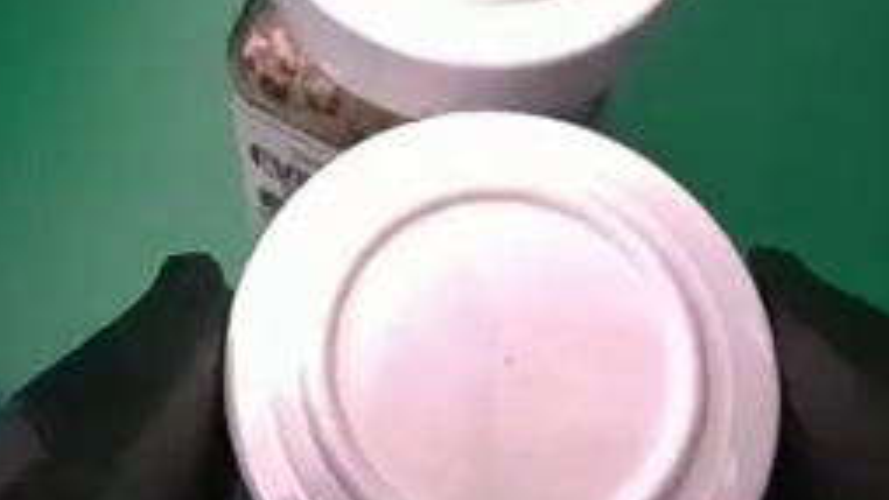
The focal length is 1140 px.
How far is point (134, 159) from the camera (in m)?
0.21
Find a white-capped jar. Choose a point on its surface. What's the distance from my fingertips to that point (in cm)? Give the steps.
Where the fingertips would meet: at (479, 318), depth ≈ 11.0 cm
White-capped jar: at (498, 354), depth ≈ 8.8 cm
Forward = object depth − fingertip depth = 8.8 − 11.0 = -2.2 cm
Right of the fingertips ≈ 0.0 cm
Down from the fingertips ≈ -0.1 cm
Total distance = √(forward² + right² + down²) = √((-2.2)² + 0.0² + (-0.1)²) = 2.2 cm
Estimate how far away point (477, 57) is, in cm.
10.0
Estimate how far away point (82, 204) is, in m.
0.21
